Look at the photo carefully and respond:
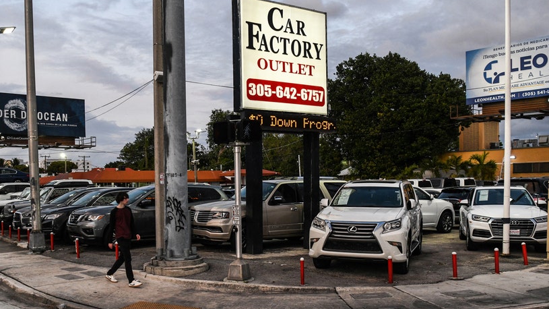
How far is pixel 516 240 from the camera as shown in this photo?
12.3 m

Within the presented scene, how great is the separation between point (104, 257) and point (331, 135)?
38.1 m

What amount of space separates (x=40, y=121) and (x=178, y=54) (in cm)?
4548

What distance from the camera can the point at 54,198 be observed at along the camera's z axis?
22071 mm

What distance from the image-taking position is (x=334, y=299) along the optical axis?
26.7ft

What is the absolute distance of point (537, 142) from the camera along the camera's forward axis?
152ft

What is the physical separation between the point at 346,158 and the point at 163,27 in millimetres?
39755

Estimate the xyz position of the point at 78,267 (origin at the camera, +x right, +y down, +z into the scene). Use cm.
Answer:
(-432, 249, 1147)

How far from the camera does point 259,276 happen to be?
977 centimetres

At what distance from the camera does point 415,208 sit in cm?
1173

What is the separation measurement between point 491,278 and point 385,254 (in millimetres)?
2031

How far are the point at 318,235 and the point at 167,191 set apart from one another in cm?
312

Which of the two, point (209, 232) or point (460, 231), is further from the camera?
point (460, 231)

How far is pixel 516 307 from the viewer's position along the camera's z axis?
740cm

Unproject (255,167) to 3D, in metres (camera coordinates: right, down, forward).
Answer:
(-0.45, 0.31, 12.39)

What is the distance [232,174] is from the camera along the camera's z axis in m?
48.6

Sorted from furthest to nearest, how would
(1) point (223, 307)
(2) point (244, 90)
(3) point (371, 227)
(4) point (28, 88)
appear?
(4) point (28, 88)
(2) point (244, 90)
(3) point (371, 227)
(1) point (223, 307)

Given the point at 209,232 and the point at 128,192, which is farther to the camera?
the point at 128,192

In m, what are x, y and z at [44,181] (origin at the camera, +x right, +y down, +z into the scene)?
(-20.35, 2.35, 46.09)

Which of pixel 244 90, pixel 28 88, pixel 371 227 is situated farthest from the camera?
pixel 28 88

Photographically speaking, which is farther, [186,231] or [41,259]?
[41,259]

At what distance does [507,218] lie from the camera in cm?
1191

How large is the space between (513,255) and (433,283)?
164 inches
